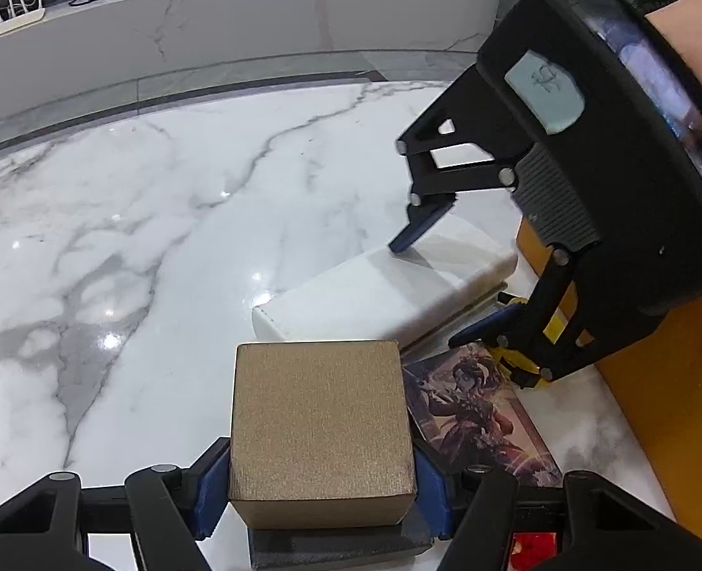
[request] Find the distance between pixel <393, 251> and the camera. Reply in plain English.
[reply] It's about 26.9 cm away.
[request] Guess how far pixel <377, 300> is from the lens. Reply in plain English.
[reply] 24.4 cm from the camera.
[request] Which has the larger distance to the camera, pixel <439, 226> or pixel <270, 134>? Reply in plain English.
[reply] I think pixel <270, 134>.
[request] Is pixel <190, 253> less than 50 cm away from where the picture was taken? (Y/N)
[reply] Y
[request] Is pixel <581, 278> nearer the camera than pixel <63, 100> is? (Y/N)
[reply] Y
